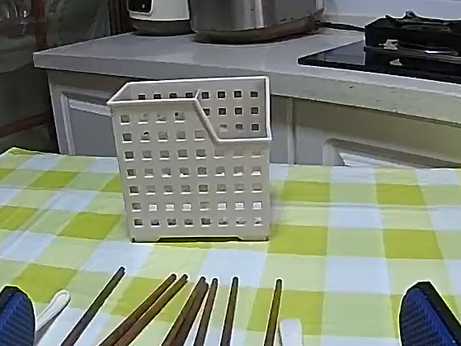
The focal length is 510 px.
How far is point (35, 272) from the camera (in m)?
0.463
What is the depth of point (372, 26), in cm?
90.9
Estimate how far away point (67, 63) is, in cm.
119.6
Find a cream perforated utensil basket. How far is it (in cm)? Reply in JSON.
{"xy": [195, 162], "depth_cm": 47.2}
